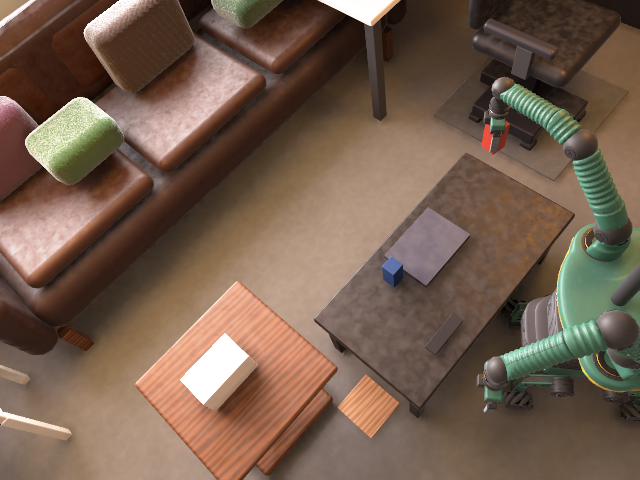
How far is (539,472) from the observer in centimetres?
214.4

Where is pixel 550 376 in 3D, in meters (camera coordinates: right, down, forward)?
(0.905, 0.536, 2.065)

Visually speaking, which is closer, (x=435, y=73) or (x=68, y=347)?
(x=68, y=347)

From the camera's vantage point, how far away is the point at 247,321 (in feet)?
6.709

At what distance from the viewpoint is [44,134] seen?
2301 mm

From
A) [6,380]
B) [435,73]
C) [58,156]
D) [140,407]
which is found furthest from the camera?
[435,73]

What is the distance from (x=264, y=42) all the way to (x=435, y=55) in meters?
1.162

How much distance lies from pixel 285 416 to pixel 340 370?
0.647 m

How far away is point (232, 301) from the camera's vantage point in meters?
2.095

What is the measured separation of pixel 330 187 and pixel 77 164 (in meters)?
1.299

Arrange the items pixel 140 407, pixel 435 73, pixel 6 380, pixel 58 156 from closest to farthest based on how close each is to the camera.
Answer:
pixel 58 156, pixel 140 407, pixel 6 380, pixel 435 73

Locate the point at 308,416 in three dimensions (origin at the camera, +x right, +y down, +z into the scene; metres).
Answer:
(-0.051, 0.785, 2.340)

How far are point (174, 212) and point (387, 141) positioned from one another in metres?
1.272

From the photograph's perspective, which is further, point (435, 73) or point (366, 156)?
point (435, 73)

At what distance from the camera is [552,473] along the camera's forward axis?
2.135 meters

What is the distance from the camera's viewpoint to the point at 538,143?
2857 mm

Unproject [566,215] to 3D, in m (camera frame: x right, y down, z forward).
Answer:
(1.030, -0.102, 2.198)

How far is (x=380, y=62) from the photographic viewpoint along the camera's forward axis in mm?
2747

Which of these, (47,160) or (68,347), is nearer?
(47,160)

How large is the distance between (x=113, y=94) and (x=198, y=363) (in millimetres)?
1613

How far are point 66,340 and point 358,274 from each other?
4.830 ft

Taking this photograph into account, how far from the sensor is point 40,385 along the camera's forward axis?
2.662 meters

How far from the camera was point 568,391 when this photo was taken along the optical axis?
2008 millimetres
